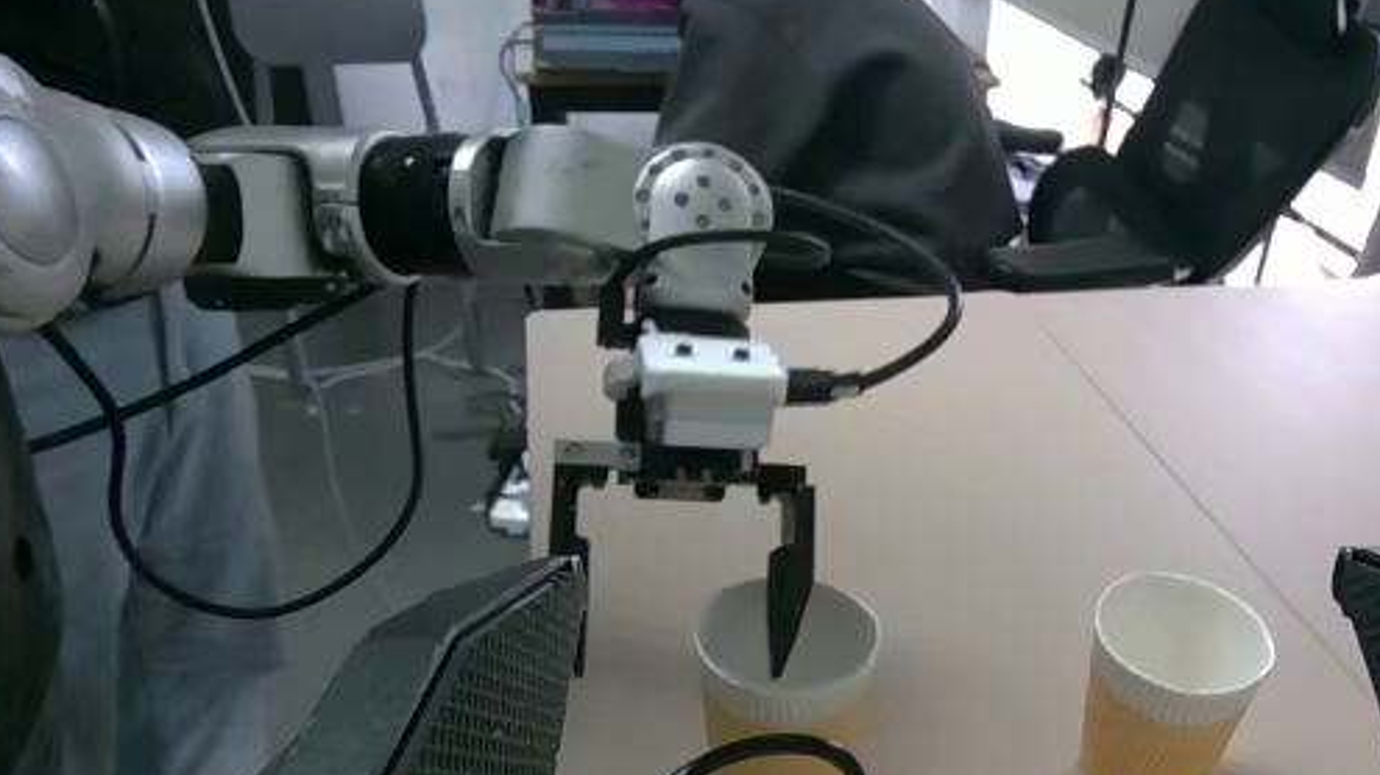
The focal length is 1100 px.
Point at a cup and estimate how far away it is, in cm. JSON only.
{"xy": [1180, 650], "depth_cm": 47.0}
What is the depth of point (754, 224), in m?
0.425
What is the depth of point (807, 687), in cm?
40.7
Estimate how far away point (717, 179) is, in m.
0.422
